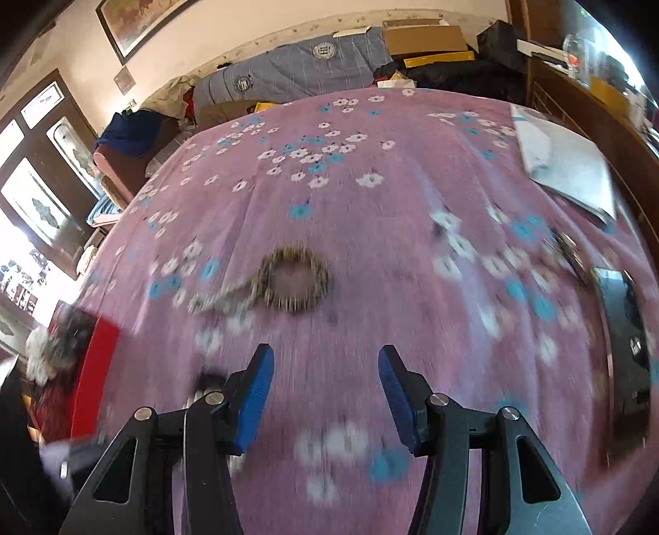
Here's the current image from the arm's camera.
The surface at (453, 182) — depth? A rough figure will do. Say it as you would aloud. Eight inches.
Depth estimate for the surface at (439, 126), please. A rough figure will do. Say it as you would aloud. Ten inches.
How far off is the surface at (217, 213) from whoever took this picture? A rough figure will do. Say it as you would aloud. Eleven inches.
Depth estimate for the surface at (403, 229), please. A rough figure will do. Say it as you would aloud. Eight inches.
Estimate the distance from the camera to the surface at (380, 367). A rough figure will do. Say it as you would aloud. Four inches.
